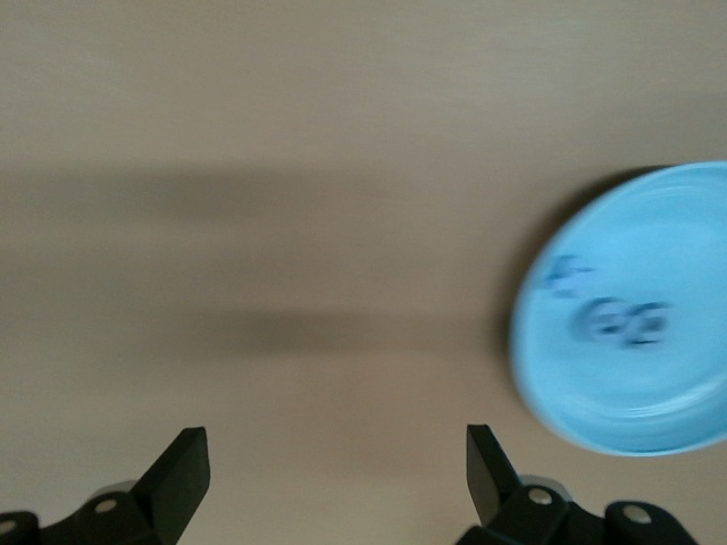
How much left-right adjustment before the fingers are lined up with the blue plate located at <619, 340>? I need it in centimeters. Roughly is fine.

18cm right.

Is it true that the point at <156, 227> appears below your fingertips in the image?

No.

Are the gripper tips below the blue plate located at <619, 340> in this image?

Yes.

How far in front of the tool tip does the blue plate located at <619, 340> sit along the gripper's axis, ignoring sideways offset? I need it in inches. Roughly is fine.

~5in.

